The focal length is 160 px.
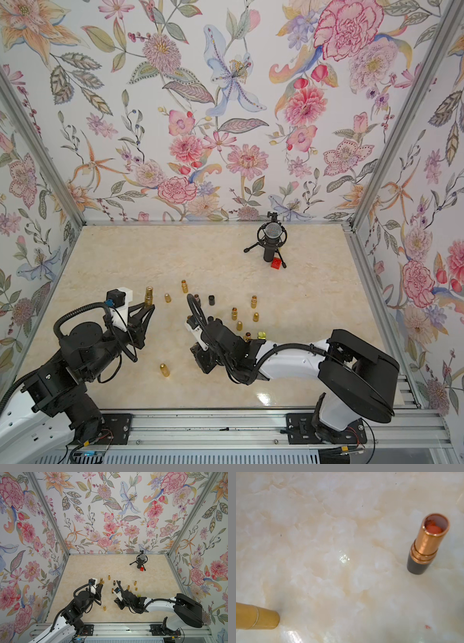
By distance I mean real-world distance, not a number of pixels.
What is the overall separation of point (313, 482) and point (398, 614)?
0.198 metres

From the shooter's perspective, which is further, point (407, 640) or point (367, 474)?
point (367, 474)

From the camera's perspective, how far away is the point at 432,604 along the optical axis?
0.467 feet

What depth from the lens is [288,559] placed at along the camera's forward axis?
193 millimetres

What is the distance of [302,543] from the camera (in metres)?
0.198

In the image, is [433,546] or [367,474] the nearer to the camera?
[433,546]

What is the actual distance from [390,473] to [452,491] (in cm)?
7.5

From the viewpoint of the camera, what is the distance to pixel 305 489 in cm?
23.4

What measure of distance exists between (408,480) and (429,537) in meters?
0.127

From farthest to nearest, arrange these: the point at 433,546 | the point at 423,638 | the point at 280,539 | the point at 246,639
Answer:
1. the point at 280,539
2. the point at 246,639
3. the point at 423,638
4. the point at 433,546

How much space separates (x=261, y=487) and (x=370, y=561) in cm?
20.6

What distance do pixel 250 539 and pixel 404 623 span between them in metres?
0.214

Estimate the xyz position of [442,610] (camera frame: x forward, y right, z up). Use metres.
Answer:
(0.139, 0.082, -0.044)

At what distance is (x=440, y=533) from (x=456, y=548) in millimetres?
75

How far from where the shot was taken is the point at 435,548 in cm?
11.5

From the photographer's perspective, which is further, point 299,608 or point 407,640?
point 299,608

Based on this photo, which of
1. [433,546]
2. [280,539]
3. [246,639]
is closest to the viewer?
[433,546]

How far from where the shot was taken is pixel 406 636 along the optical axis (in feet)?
0.447

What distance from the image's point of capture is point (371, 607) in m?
0.152

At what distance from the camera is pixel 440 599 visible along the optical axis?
0.469 feet

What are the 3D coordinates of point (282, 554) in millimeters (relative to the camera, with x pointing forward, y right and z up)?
(198, -82, 3)

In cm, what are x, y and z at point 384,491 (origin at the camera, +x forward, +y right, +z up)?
(20.5, 4.2, 7.5)

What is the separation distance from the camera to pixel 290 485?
9.59 inches
